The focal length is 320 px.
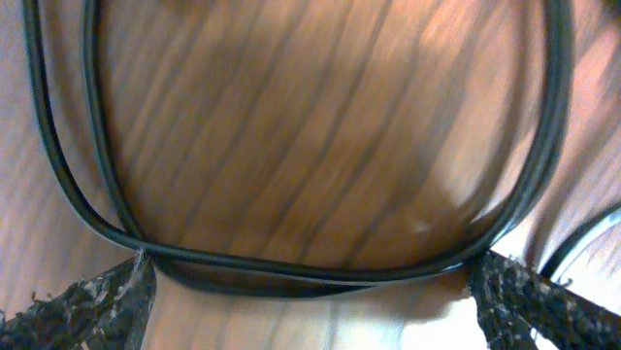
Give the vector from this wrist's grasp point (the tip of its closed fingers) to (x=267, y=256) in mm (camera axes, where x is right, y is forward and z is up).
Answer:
(-13, 5, 9)

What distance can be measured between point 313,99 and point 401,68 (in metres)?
0.03

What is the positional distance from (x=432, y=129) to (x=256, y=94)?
5.3cm

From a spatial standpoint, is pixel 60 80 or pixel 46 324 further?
pixel 60 80

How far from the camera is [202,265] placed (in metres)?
0.10

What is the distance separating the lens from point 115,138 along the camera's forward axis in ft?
0.32

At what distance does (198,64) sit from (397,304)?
9.6 cm

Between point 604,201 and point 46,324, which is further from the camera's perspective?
point 604,201

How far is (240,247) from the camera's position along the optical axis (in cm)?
10.0

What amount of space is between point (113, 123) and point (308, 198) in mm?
65

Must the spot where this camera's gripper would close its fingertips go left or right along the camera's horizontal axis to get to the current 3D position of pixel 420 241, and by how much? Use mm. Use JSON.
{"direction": "right", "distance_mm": 35}

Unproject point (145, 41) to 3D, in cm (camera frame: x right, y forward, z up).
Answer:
(-4.9, 9.4, 4.0)

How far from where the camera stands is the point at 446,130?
0.300 feet

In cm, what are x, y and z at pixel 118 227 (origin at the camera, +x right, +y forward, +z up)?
(-6.1, 10.2, -1.8)

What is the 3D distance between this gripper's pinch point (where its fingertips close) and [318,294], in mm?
7

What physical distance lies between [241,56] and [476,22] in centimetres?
6.8

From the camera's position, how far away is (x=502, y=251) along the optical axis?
94 mm

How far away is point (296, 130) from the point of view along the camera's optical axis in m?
0.09

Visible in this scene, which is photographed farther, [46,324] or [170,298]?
[170,298]

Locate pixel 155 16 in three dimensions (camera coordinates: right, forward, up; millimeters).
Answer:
(-45, 93, 47)

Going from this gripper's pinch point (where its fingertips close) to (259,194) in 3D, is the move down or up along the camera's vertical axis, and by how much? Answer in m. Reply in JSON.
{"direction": "up", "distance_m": 0.028}

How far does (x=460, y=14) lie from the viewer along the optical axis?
0.09 metres

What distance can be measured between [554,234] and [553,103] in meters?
0.04

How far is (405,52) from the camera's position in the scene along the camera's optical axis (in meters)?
0.09

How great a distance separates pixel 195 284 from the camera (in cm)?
10.2
